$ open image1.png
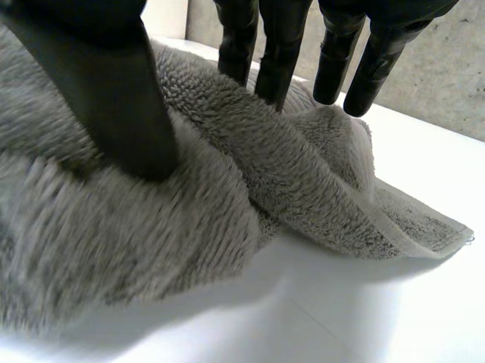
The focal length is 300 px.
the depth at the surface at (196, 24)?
The range from the camera to the surface at (196, 24) is 89.9 cm.
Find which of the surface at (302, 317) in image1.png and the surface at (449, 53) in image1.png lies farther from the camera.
Of the surface at (302, 317) in image1.png and the surface at (449, 53) in image1.png, the camera is farther from the surface at (449, 53) in image1.png.
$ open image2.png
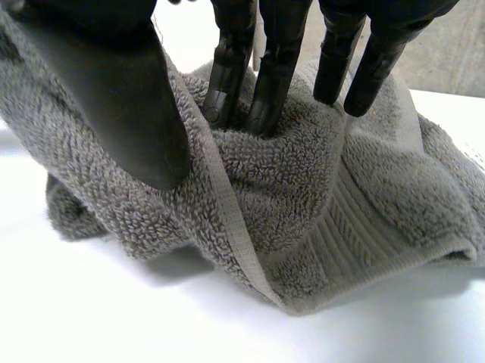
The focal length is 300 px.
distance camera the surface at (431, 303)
The range from the camera to the surface at (431, 303) is 18.1 cm.
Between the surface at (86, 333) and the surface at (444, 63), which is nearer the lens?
Weighing the surface at (444, 63) against the surface at (86, 333) for camera distance, the nearer is the surface at (86, 333).
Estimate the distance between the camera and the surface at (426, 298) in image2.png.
The depth of the surface at (426, 298) in image2.png is 18.3 cm.
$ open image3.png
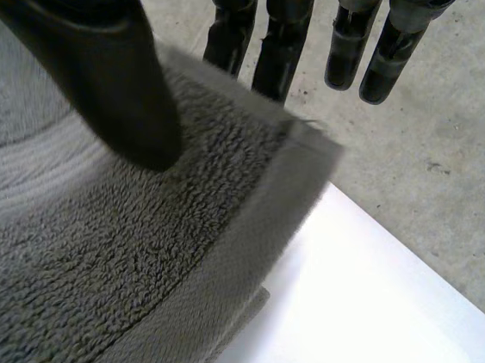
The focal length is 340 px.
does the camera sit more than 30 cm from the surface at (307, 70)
yes
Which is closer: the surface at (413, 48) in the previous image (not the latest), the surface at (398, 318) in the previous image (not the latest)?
Measured from the camera, the closer of the surface at (413, 48) in the previous image (not the latest) and the surface at (398, 318) in the previous image (not the latest) is the surface at (398, 318) in the previous image (not the latest).
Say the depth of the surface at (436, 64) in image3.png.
The camera sees the surface at (436, 64) in image3.png at a depth of 42.4 cm.
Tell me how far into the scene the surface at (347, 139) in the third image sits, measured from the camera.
The camera is separated from the surface at (347, 139) in the third image by 48.6 cm.
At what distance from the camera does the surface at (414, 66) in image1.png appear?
Measured from the camera, the surface at (414, 66) in image1.png is 54.1 cm away.
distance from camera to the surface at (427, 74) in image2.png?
From where the picture was taken, the surface at (427, 74) in image2.png is about 59.2 cm away.
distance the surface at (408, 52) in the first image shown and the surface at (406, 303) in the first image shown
The surface at (408, 52) in the first image shown and the surface at (406, 303) in the first image shown are 52.2 cm apart.
